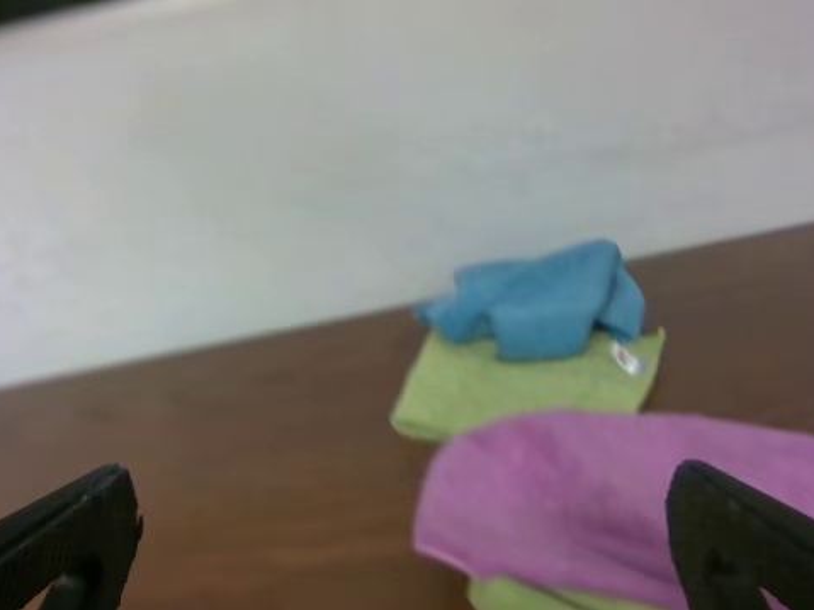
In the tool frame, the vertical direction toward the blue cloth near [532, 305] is down.
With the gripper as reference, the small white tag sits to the right.
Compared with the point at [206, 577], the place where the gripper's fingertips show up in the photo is higher.
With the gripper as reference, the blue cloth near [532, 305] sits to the right.
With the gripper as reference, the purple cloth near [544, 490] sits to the right.
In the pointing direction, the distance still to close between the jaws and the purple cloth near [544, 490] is 7.2 in.
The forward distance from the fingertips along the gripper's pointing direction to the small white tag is 12.8 in.
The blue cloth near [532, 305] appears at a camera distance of 19.3 in.
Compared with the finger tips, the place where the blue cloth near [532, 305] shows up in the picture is higher.
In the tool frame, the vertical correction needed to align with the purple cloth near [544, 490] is 6.6 in down.
